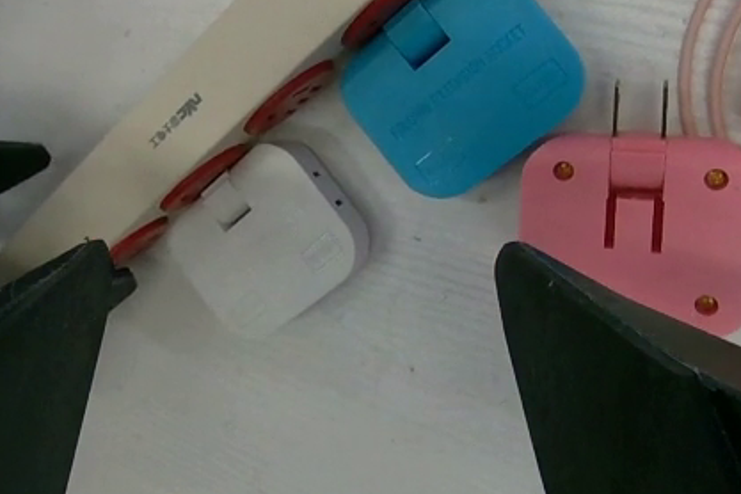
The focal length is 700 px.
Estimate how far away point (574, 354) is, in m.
0.106
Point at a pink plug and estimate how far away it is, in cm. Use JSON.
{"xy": [637, 223], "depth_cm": 19.9}
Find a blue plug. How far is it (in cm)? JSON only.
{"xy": [464, 80], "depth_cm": 21.2}
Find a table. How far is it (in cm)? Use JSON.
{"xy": [313, 486], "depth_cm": 27.7}
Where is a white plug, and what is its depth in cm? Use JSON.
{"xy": [269, 237], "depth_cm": 25.1}
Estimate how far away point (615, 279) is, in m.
0.204
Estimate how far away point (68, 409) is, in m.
0.125
